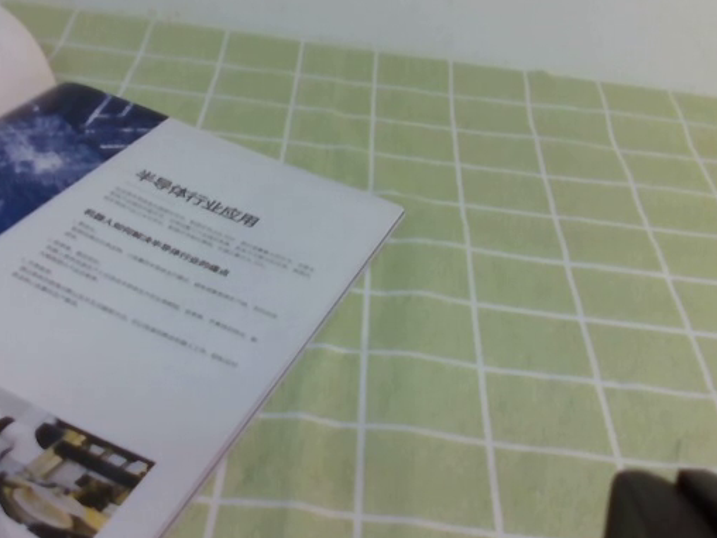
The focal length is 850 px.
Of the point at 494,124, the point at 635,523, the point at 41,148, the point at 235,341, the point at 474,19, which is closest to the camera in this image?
the point at 635,523

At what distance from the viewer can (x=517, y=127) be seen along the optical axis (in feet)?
1.677

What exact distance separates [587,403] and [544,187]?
15.7 centimetres

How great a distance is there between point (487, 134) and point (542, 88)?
78 millimetres

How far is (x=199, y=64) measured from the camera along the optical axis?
1.704 feet

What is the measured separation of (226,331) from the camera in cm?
33.9

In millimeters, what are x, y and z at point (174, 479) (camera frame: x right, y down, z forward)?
(-61, 70, 280)

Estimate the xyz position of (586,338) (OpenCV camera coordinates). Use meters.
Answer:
(0.097, 0.030, 0.370)

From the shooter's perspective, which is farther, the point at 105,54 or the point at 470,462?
the point at 105,54

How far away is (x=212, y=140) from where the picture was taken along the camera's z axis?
448mm

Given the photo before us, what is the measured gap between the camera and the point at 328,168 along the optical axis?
1.469 feet

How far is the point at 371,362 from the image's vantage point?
0.339 metres

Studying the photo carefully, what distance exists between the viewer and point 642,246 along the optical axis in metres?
0.432

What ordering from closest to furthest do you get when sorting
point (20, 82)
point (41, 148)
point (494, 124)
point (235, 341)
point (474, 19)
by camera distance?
point (235, 341)
point (41, 148)
point (20, 82)
point (494, 124)
point (474, 19)

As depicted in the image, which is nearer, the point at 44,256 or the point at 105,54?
the point at 44,256

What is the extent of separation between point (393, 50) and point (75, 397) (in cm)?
34.9

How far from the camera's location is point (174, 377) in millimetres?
315

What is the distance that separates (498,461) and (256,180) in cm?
19.3

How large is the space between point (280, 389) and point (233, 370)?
19 millimetres

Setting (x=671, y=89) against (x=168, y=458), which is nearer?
(x=168, y=458)

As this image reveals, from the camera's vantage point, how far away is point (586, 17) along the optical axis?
1.797 feet

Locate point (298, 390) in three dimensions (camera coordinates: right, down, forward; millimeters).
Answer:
(-23, 46, 321)

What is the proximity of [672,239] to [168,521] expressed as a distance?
0.966 ft
